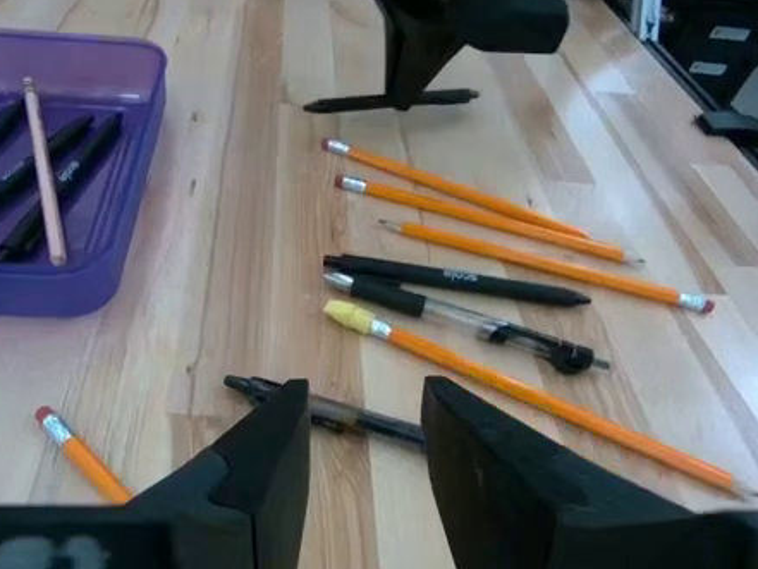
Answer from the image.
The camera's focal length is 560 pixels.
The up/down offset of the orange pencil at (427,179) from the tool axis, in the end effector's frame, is 10 mm up.
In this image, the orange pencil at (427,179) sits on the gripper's right.
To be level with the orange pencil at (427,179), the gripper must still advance 266 mm.
